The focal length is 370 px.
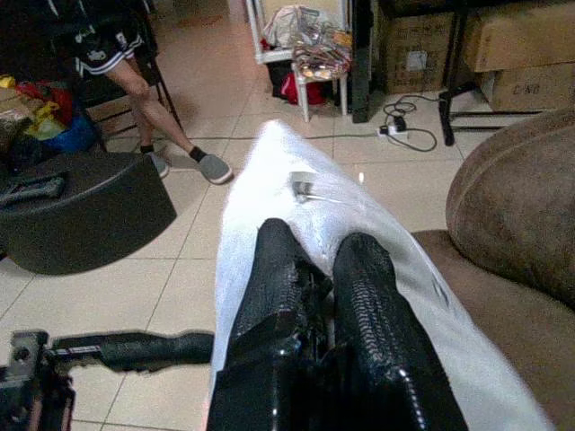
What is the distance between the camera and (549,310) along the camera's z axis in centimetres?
60.7

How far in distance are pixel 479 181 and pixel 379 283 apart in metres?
0.635

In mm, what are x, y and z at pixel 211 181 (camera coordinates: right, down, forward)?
(-347, -142, 1673)

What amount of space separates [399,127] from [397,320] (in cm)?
176.7

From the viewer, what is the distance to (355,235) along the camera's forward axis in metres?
0.084

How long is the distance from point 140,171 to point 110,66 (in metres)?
0.505

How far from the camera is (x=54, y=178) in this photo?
1.276 m

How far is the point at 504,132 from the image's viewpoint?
2.021 feet

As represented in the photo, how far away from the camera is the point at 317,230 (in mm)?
92

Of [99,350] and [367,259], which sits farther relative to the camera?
[99,350]

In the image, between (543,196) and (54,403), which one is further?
(543,196)

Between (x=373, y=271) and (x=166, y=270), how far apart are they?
135.5 cm

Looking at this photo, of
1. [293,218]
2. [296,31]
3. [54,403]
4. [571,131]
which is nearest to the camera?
[293,218]

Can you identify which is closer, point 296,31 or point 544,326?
point 544,326

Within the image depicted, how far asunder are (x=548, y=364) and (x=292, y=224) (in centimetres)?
62.3

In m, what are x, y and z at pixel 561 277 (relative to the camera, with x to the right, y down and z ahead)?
(0.441, 0.104, 0.579)

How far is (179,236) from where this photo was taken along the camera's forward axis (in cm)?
145.5

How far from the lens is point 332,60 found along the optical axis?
174.0 cm

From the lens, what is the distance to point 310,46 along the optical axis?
5.592ft

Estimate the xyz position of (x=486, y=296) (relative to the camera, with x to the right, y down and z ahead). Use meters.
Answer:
(0.349, 0.147, 0.631)

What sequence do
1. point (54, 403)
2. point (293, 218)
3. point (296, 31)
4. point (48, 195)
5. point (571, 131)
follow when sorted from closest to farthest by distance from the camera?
1. point (293, 218)
2. point (54, 403)
3. point (571, 131)
4. point (48, 195)
5. point (296, 31)

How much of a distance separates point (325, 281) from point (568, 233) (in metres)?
0.631

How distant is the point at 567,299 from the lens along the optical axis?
0.592m
